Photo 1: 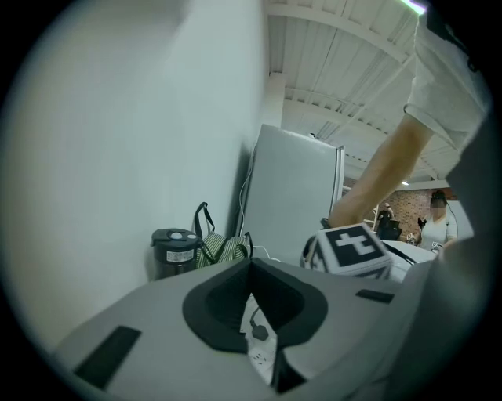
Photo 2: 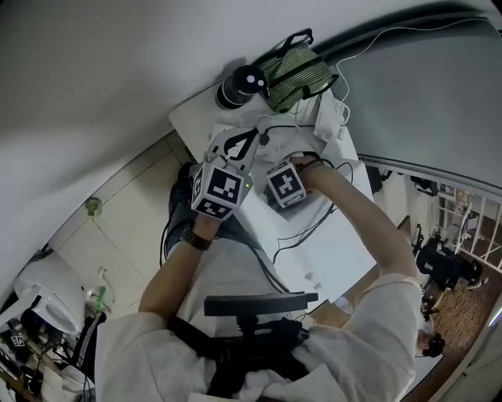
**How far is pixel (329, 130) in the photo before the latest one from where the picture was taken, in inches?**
109.9

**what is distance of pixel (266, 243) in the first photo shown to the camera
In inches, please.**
29.2

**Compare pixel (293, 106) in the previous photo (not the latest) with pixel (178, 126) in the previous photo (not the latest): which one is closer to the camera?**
pixel (178, 126) in the previous photo (not the latest)

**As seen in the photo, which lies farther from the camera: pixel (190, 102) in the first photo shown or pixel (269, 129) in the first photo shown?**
pixel (269, 129) in the first photo shown

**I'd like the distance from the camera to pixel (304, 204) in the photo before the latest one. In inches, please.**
29.7

